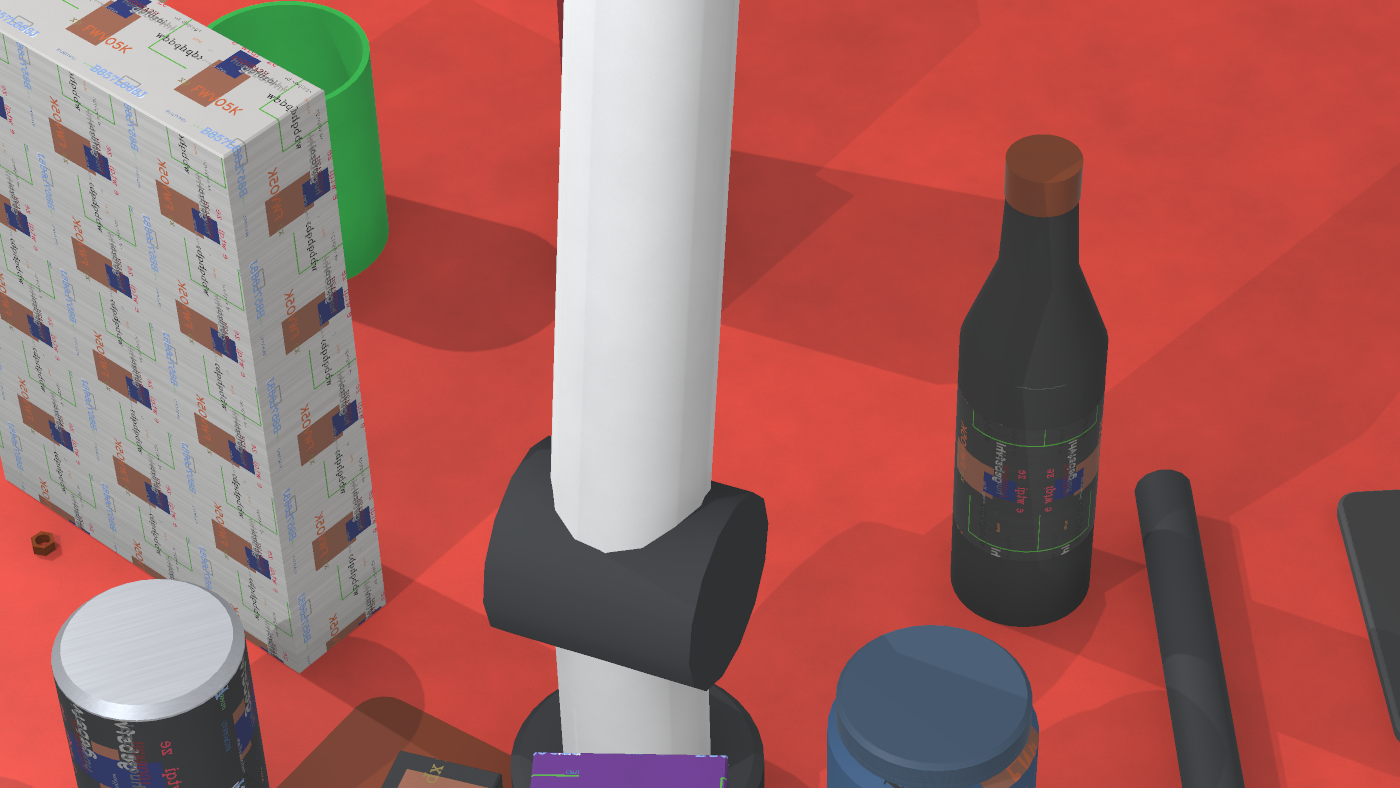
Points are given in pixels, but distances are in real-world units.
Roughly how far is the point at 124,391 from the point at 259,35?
10.70 inches

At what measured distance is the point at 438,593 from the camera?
1498 millimetres

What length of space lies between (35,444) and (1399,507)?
0.595m

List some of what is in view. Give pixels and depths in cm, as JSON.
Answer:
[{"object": "nut", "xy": [43, 539], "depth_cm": 152.4}, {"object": "box", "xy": [183, 315], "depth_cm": 136.0}]

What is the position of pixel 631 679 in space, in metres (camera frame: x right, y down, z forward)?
(-0.026, 0.108, 1.309)

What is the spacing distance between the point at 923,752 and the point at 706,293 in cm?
19.0

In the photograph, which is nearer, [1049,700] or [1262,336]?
[1049,700]

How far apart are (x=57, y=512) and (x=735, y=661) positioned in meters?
0.314

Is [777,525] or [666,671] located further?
[777,525]

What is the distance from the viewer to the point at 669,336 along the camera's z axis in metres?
1.221

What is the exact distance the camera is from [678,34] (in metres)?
1.154

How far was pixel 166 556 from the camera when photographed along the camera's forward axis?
1.488 m

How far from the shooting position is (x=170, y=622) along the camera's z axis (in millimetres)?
1336

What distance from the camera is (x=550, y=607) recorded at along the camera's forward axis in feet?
4.210

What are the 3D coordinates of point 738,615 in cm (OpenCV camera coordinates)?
(1.5, 8.4, 131.5)

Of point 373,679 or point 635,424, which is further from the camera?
point 373,679

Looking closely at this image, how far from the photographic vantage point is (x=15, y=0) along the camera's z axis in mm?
1348

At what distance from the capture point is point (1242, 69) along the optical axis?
5.759 feet
